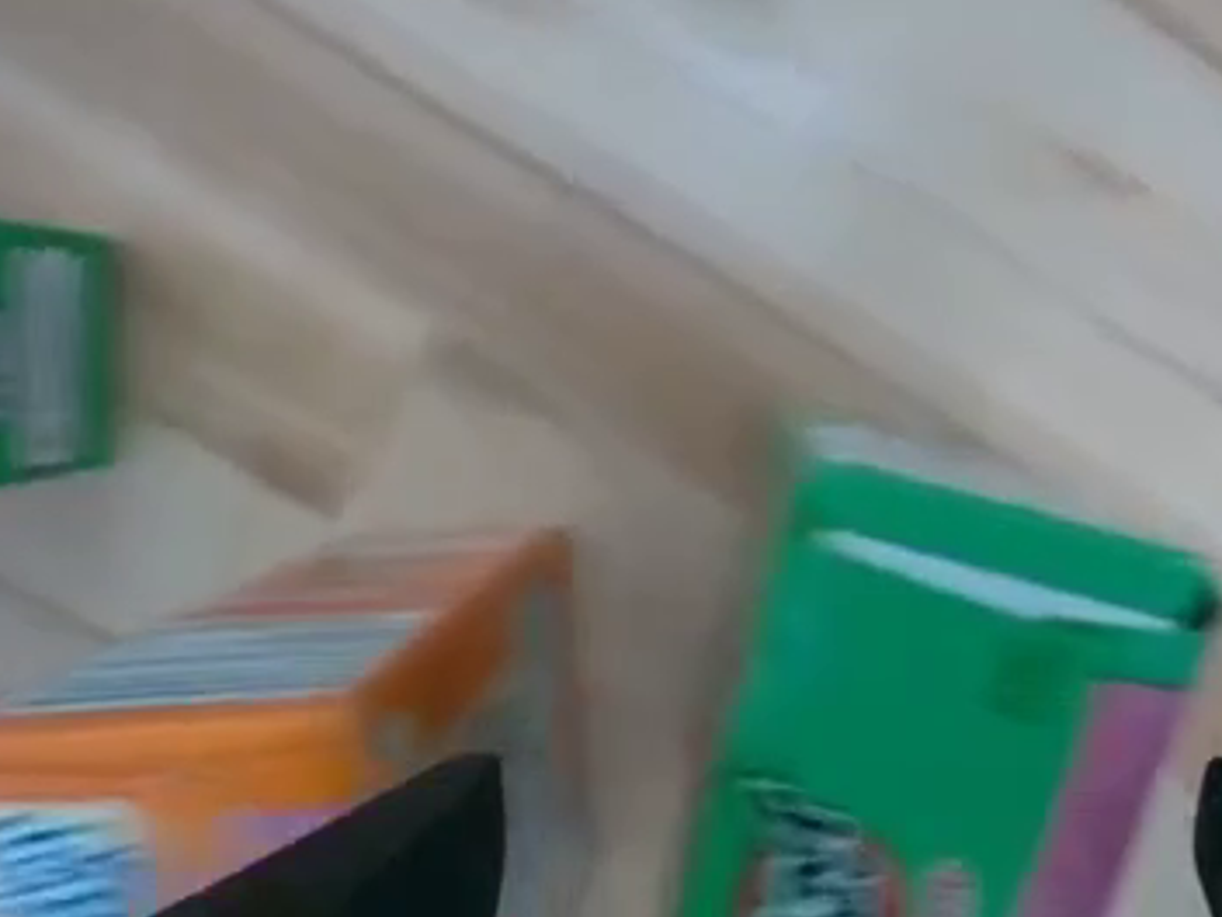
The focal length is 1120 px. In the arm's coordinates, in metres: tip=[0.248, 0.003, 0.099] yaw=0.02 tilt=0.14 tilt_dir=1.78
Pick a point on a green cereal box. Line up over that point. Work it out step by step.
Green cereal box: pixel (932, 849)
Where the gripper would land: (861, 802)
Offset right in the image ~ 0.006 m
Offset up in the image ~ -0.003 m
Image right, in the arm's axes = (cos(yaw), sin(yaw)) = (cos(0.02), sin(0.02)) = (1.000, 0.020)
Image up, in the arm's axes = (-sin(yaw), cos(yaw)) = (-0.020, 1.000)
Move = offset right * image right + offset up * image up = 0.006 * (1.000, 0.020) + (-0.003) * (-0.020, 1.000) = (0.006, -0.003) m
Target = tip + move = (0.248, 0.003) + (0.006, -0.003) = (0.254, 0.000) m
Distance to move = sqrt(0.006**2 + (-0.003)**2) = 0.007 m
Lined up already (within 0.02 m)? 0.007 < 0.02, so yes
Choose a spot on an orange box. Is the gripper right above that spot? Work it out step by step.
Orange box: pixel (241, 765)
Where the gripper would land: (861, 802)
Offset right in the image ~ -0.059 m
Offset up in the image ~ 0.004 m
Image right, in the arm's axes = (cos(yaw), sin(yaw)) = (cos(0.02), sin(0.02)) = (1.000, 0.020)
Image up, in the arm's axes = (-sin(yaw), cos(yaw)) = (-0.020, 1.000)
Move = offset right * image right + offset up * image up = -0.059 * (1.000, 0.020) + 0.004 * (-0.020, 1.000) = (-0.059, 0.003) m
Target = tip + move = (0.248, 0.003) + (-0.059, 0.003) = (0.189, 0.006) m
Distance to move = sqrt((-0.059)**2 + 0.003**2) = 0.059 m
Lined up (within 0.02 m)? 0.059 >= 0.02, so no
